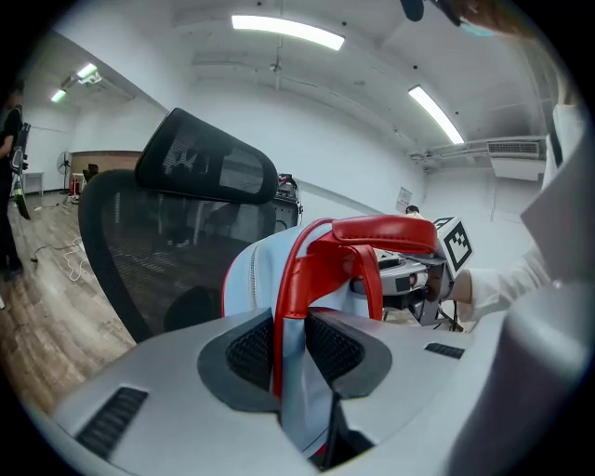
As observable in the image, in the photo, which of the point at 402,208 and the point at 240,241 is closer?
the point at 240,241

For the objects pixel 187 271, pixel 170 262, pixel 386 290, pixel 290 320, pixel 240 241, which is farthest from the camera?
pixel 240 241

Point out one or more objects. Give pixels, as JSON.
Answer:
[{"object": "bag", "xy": [266, 279]}]

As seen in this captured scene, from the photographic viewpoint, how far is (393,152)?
8.268 feet

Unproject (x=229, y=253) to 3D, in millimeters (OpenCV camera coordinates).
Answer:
(-184, 42, 363)

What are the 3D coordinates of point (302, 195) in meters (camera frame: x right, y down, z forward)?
(0.119, -0.789, 2.549)

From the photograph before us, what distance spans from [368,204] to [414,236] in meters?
3.113

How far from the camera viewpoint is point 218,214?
0.322 m

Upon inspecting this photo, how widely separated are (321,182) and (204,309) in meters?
2.606

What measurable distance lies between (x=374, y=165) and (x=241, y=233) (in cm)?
318.3

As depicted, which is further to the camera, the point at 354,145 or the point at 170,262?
the point at 354,145

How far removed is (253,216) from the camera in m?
0.434

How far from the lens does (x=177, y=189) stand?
21.2 centimetres

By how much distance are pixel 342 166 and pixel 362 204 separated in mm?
865

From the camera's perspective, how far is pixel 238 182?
340mm

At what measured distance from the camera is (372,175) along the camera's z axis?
8.496ft

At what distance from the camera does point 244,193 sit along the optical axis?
14.47 inches

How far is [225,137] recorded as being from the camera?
28.1 cm
